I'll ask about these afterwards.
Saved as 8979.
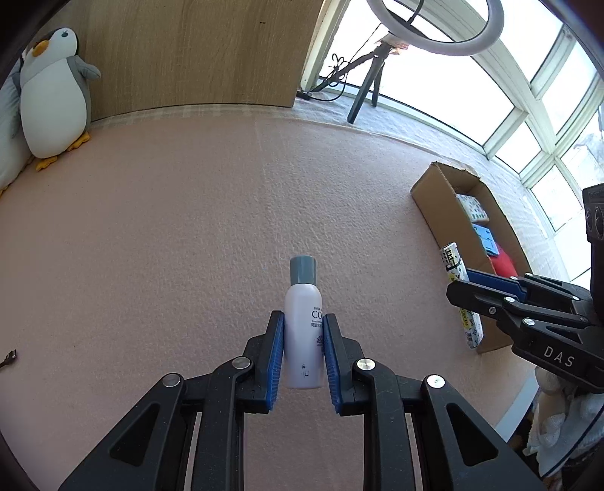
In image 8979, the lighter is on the right.
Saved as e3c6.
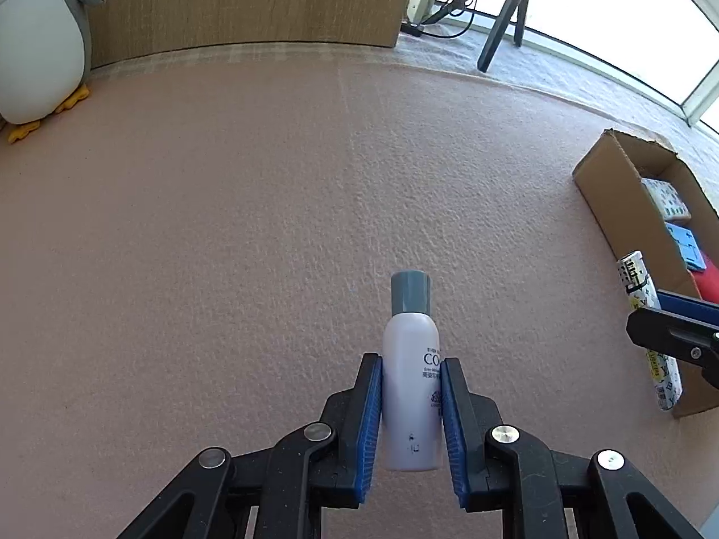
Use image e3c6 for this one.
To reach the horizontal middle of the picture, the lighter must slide left.
